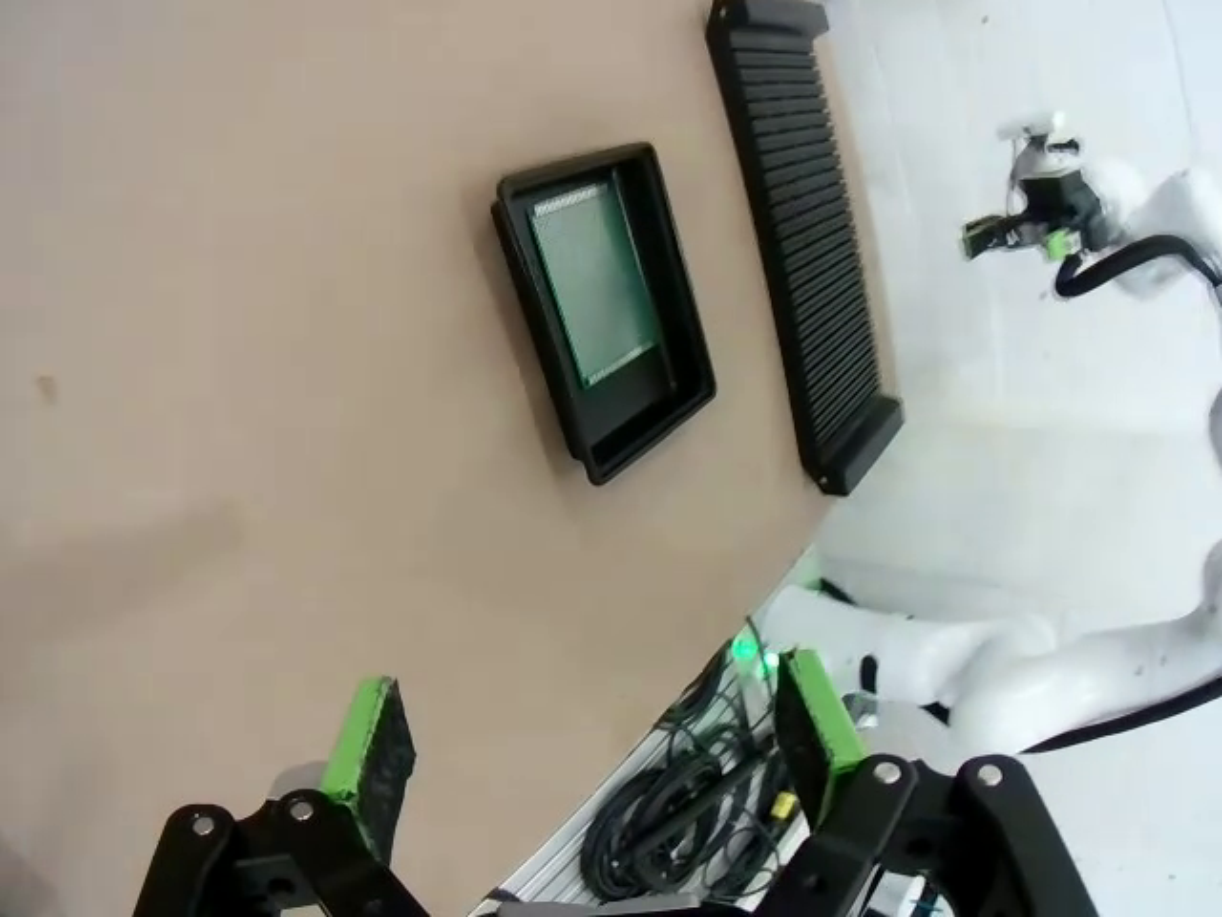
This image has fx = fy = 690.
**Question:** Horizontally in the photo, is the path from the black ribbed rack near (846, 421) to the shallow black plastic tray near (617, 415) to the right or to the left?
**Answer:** left

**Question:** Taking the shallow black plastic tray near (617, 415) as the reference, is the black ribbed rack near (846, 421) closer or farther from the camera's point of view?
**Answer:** farther

